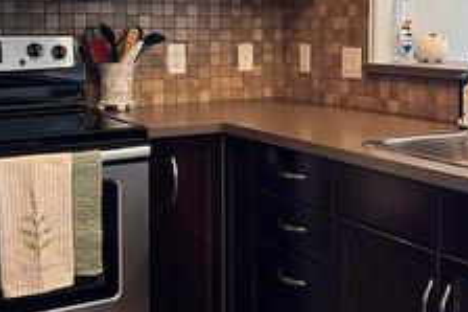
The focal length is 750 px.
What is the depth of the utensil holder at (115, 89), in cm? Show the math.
Endpoints: (117, 62), (117, 110)
Real size: about 17.1 cm
Size in the image = 110 - 62 = 48 px
Distance = focal length * real size / size in the image = 750 * 17.1 / 48 = 267.2 cm
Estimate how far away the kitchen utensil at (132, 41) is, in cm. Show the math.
Endpoints: (141, 27), (117, 60)
Real size: about 14.6 cm
Size in the image = sqrt((141 - 117)^2 + (60 - 27)^2) = 41 px
Distance = focal length * real size / size in the image = 750 * 14.6 / 41 = 267.1 cm
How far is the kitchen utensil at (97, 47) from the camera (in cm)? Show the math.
Endpoints: (99, 26), (99, 64)
Real size: about 13.5 cm
Size in the image = 64 - 26 = 38 px
Distance = focal length * real size / size in the image = 750 * 13.5 / 38 = 266.4 cm
